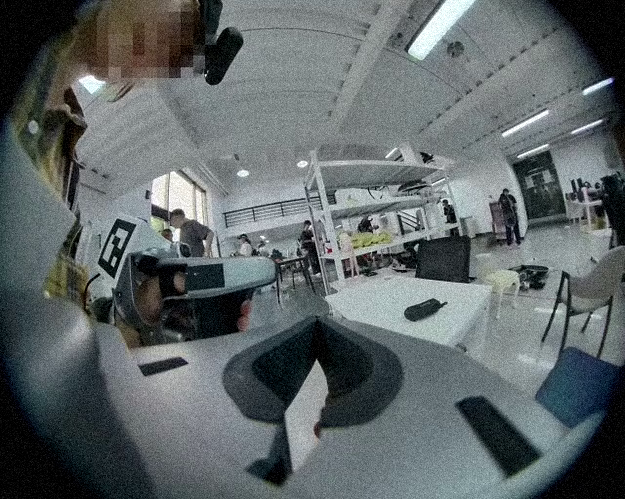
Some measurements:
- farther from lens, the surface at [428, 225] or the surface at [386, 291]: the surface at [428, 225]
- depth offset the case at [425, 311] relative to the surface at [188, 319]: 1 ft
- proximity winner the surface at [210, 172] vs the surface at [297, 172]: the surface at [210, 172]
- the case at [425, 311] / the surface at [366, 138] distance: 8 ft
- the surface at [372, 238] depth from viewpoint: 4 ft
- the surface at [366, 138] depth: 6 ft
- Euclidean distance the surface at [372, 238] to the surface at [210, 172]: 22 ft
